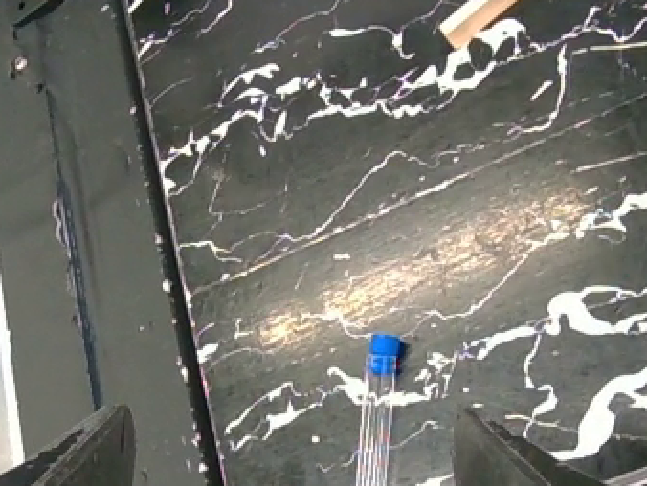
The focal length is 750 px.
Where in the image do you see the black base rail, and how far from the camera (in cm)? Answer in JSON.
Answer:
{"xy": [94, 243], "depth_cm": 43.1}

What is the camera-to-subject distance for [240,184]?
398 millimetres

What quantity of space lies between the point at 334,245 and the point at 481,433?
0.241 metres

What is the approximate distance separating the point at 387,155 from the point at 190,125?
124mm

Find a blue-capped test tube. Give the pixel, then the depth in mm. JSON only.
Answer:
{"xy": [376, 433], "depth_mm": 327}

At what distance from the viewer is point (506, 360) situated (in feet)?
1.021

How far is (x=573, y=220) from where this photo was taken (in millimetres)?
315

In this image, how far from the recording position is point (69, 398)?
41.0cm

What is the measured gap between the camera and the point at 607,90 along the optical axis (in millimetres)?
323

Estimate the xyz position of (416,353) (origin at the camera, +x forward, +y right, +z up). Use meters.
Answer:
(0.330, 0.041, -0.049)

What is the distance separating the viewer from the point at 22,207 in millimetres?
467

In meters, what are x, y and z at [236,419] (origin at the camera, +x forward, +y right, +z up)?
(0.362, -0.043, -0.087)

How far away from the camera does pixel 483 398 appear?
0.311 m

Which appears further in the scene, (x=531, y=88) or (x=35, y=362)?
(x=35, y=362)

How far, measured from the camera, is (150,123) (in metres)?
0.440

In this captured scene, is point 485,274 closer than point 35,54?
Yes

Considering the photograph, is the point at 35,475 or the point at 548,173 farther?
the point at 548,173

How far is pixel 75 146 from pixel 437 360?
0.869 ft

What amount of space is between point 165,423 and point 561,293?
0.205 metres
